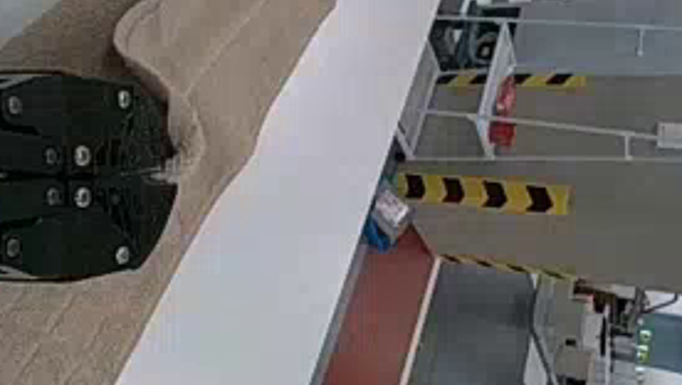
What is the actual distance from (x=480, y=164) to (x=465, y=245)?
0.622 meters

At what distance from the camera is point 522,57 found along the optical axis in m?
2.608

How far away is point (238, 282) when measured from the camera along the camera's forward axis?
1.508ft

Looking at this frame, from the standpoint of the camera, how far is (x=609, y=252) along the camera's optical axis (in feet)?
7.872

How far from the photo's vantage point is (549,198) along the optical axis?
87.27 inches

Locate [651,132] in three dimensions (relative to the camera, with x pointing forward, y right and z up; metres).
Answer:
(2.168, 1.287, 0.251)

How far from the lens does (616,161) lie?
214.3 centimetres

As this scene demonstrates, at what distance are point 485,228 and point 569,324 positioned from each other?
4.777 m

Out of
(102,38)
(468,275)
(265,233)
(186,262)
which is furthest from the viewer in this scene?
(468,275)

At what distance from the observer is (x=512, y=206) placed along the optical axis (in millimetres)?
2307

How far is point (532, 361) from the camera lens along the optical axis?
6.713 meters

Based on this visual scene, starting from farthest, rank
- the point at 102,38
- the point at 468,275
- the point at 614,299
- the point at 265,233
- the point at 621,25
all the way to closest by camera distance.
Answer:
the point at 614,299
the point at 468,275
the point at 621,25
the point at 265,233
the point at 102,38

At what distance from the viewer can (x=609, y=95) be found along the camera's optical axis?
233.5 centimetres

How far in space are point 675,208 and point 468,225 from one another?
0.923 metres

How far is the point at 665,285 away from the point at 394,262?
128.6cm

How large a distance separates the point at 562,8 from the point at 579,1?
9.5cm

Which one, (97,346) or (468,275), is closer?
(97,346)

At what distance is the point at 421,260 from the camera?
301.9 cm

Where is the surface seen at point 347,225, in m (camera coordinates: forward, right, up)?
(0.599, 0.007, -0.037)

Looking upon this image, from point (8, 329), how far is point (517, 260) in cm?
274.4

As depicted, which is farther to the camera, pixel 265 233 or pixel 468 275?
pixel 468 275

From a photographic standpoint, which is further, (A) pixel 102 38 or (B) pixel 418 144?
(B) pixel 418 144

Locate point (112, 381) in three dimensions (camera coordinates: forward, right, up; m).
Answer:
(0.347, -0.144, -0.120)
